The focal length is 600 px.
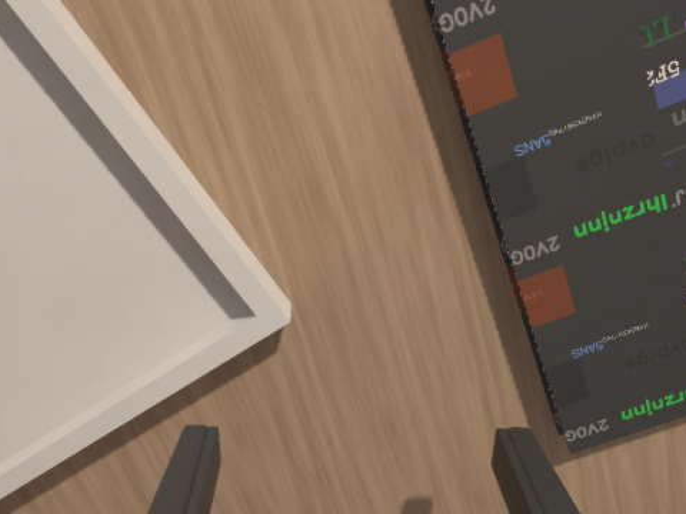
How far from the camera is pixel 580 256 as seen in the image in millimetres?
169

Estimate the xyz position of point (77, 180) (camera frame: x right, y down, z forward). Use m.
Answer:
(-0.071, -0.020, 0.158)

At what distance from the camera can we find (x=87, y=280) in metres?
0.169

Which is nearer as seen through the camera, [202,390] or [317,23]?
[317,23]

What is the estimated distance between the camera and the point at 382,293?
0.180 meters

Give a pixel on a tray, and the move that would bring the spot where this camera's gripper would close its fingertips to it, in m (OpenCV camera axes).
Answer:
(27, 253), offset (-0.091, -0.049, 0.010)

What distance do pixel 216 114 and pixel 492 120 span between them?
7.1 centimetres

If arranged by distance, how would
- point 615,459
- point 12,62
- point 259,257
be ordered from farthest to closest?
point 615,459 > point 259,257 > point 12,62

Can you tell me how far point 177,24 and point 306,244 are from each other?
2.63 inches

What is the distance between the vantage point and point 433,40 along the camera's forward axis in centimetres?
15.5

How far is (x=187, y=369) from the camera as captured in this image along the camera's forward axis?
17.1cm

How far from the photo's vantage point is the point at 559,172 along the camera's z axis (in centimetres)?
16.0

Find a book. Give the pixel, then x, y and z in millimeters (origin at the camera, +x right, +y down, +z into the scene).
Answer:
(626, 194), at (75, -16, 163)

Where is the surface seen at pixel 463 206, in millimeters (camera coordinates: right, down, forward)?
(34, -14, 172)

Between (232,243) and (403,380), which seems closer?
(232,243)

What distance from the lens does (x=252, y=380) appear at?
7.41 inches

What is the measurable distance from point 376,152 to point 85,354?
0.343ft

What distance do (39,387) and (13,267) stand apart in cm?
4.0

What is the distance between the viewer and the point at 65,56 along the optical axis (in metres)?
0.139
